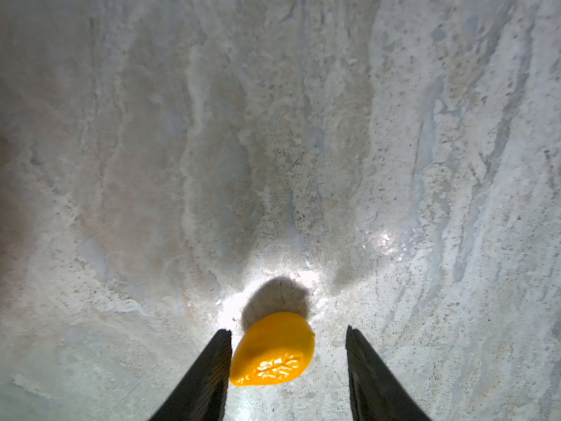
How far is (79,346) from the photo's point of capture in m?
0.121

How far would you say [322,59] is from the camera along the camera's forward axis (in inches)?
3.15

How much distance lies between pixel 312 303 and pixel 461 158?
0.084 m

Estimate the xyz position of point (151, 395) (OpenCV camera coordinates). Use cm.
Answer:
(-7.0, 9.5, 13.2)

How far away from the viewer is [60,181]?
3.72 inches

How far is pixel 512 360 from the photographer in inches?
4.83

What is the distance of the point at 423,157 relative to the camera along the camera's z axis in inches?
3.53

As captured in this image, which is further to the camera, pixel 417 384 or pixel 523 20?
pixel 417 384

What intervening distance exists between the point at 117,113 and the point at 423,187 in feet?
0.390

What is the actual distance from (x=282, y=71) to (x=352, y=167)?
0.041 m

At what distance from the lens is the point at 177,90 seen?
0.274 feet

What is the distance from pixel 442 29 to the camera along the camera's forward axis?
77 millimetres

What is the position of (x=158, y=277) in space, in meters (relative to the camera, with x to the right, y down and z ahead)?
(-0.055, 0.028, 0.108)

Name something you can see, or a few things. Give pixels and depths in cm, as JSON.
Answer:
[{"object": "tabletop", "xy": [384, 240], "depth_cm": 10.1}]

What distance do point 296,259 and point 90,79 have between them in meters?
0.098

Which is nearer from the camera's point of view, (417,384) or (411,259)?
(411,259)

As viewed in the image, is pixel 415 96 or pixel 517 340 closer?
pixel 415 96

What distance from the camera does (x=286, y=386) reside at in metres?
0.129
